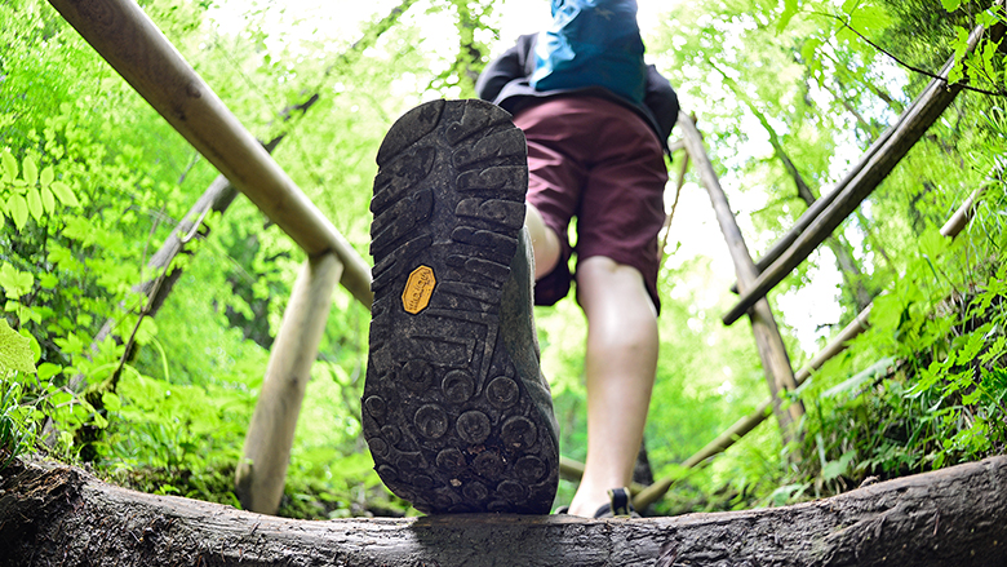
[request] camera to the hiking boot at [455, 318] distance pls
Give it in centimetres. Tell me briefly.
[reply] The distance between the lens and the hiking boot at [455, 318] is 56.4 cm.
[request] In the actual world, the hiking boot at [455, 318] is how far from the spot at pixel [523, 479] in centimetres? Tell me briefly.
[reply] From the hiking boot at [455, 318] to the spot at pixel [523, 479] it is 12.1 cm.
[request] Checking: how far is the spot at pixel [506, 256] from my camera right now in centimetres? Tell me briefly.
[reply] The camera sees the spot at pixel [506, 256] at a depth of 57.5 cm.
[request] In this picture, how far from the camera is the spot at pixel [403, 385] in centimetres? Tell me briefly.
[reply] In camera coordinates, the spot at pixel [403, 385] has a depth of 56.6 cm.
